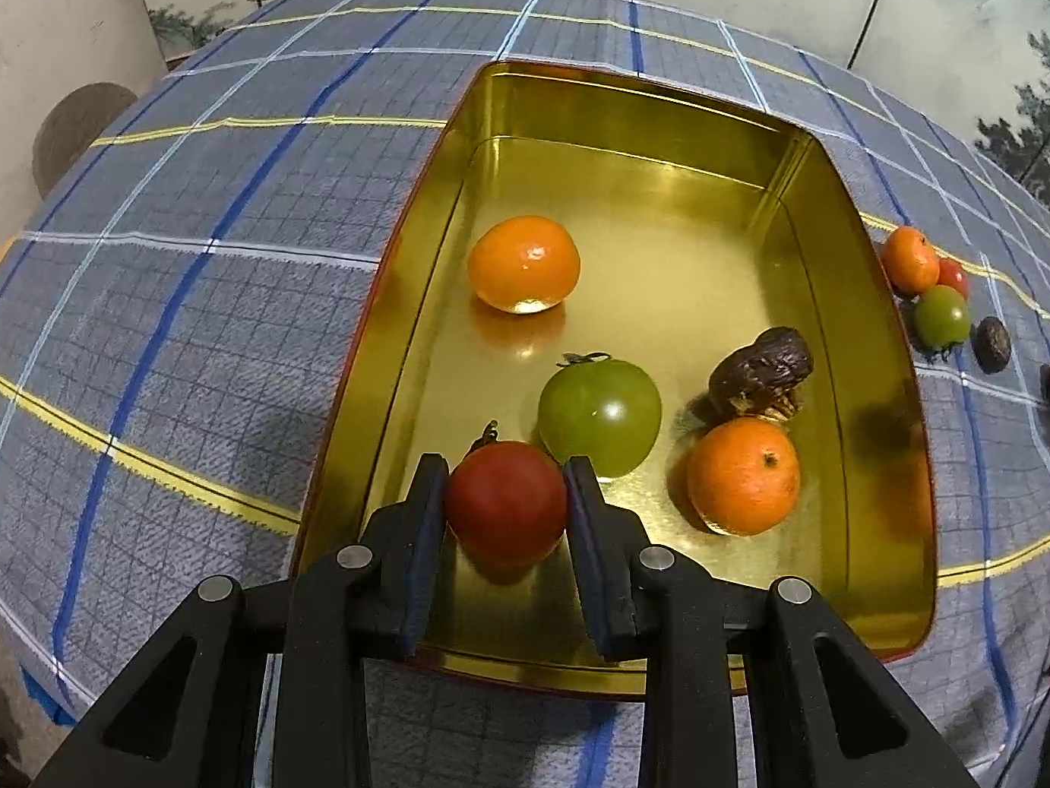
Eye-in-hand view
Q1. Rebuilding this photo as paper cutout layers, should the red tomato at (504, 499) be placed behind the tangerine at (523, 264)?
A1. no

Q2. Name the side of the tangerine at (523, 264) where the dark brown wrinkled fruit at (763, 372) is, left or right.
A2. right

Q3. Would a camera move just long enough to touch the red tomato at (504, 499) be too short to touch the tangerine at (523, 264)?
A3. yes

